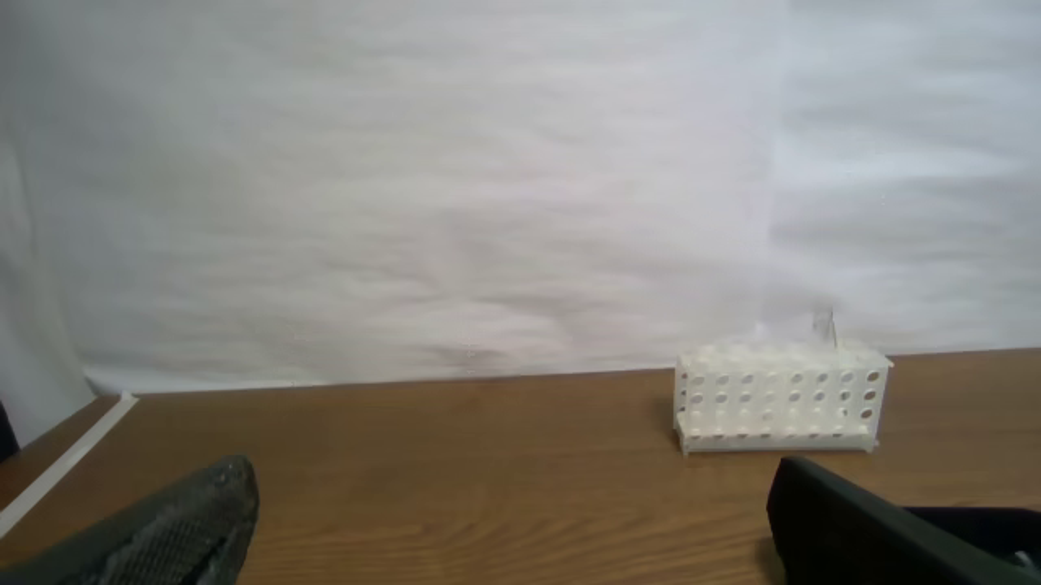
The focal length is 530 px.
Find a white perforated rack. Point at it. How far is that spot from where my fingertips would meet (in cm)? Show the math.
Where the fingertips would meet: at (510, 488), depth ≈ 9.6 cm
White perforated rack: at (768, 395), depth ≈ 48.5 cm
Forward = object depth - fingertip depth = 48.5 - 9.6 = 38.9 cm
Right of the fingertips ≈ 24.0 cm
Down from the fingertips ≈ 5.8 cm
Straight-line distance = sqrt(forward^2 + right^2 + down^2) = sqrt(38.9^2 + 24.0^2 + 5.8^2) = 46.1 cm
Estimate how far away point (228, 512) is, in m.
0.090
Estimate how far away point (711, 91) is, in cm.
58.3
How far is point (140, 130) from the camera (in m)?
0.614
